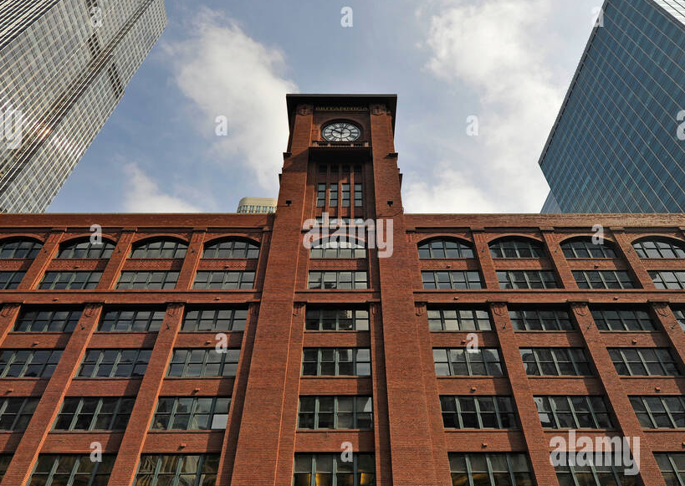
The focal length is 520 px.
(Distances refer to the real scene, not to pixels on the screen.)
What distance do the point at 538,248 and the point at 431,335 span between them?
1162 centimetres

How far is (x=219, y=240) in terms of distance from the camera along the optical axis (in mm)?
36985

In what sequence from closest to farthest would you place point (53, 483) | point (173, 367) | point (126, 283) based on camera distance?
point (53, 483), point (173, 367), point (126, 283)

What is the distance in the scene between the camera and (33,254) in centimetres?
3665

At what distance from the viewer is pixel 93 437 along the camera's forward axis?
26014 mm

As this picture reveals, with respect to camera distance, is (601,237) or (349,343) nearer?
(349,343)

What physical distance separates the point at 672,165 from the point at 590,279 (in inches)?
1976

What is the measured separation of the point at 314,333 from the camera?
100ft

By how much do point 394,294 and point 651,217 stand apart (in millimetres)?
20701

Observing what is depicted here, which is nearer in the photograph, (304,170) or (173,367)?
(173,367)

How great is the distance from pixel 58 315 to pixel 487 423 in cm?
2661

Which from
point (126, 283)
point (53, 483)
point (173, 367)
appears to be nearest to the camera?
point (53, 483)

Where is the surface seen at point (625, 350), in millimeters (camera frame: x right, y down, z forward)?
(16767, 6430, 30047)

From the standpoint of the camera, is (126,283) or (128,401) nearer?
(128,401)

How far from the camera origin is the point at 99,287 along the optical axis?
1322 inches

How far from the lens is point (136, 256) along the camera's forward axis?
1436 inches

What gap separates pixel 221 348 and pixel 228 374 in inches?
74.6

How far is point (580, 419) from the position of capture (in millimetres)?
26787

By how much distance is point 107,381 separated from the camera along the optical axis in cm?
2843

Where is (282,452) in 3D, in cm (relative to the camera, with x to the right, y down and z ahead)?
(-299, 1042, 2495)

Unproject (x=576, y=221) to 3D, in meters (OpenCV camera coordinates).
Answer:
(16.96, -1.52, 37.30)

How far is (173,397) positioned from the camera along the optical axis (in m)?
27.7

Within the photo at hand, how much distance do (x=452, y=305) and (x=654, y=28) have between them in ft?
243
